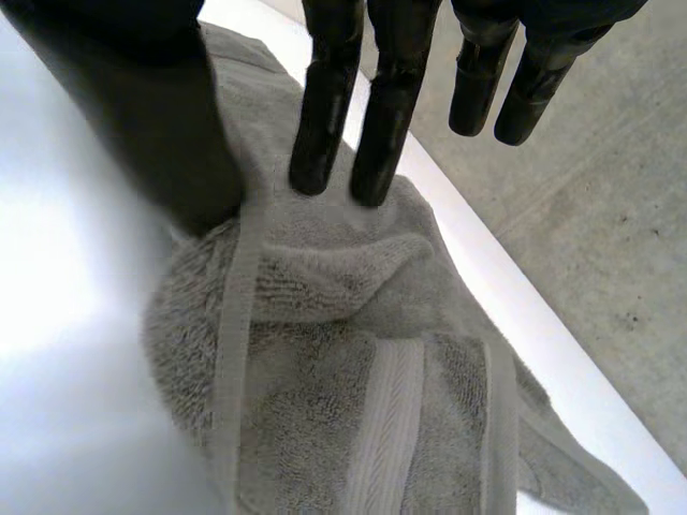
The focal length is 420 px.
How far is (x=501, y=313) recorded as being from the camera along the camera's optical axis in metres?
0.49

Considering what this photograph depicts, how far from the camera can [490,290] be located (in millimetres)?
522

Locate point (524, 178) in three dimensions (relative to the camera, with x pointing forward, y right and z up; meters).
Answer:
(0.667, 0.292, 0.119)

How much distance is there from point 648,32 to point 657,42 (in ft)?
0.06

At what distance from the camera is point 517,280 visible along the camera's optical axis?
617mm

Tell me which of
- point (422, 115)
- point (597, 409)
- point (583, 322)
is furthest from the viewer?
point (422, 115)

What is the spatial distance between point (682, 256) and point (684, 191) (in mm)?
83

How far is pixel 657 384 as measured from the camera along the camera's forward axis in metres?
0.54

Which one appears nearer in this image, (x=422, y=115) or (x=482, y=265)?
(x=482, y=265)

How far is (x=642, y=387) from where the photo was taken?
21.70 inches

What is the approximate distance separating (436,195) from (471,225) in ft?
0.24

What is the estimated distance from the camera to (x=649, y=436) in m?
0.53

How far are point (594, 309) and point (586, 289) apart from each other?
0.03 m

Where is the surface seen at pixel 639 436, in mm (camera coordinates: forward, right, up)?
(516, 369, -225)

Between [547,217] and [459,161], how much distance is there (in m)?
0.18

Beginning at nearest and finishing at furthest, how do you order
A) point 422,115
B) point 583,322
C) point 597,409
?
point 597,409 → point 583,322 → point 422,115

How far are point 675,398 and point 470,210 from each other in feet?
1.23

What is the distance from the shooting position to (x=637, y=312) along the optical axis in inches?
22.02

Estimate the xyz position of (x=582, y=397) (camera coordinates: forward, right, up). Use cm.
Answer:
(49.4, 28.6, -16.9)

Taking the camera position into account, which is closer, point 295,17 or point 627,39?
point 627,39

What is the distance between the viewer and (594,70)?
0.61m

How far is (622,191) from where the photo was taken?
1.893 feet
